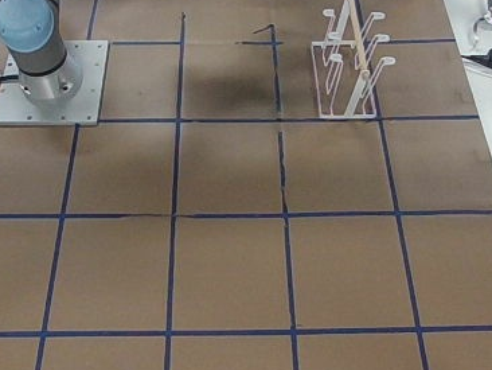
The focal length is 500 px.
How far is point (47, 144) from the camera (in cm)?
115.0
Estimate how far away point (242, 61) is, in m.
1.267
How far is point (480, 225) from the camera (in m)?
1.041
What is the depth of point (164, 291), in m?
0.983
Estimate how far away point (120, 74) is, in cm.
125.3
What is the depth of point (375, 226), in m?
1.044
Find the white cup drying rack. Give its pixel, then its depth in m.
(358, 73), 1.025 m
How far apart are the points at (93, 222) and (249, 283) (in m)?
0.353
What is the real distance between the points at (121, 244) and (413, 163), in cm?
66.5
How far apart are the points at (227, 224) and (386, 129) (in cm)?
43.6
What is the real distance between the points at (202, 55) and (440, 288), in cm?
76.4
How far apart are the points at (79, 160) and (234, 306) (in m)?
0.473
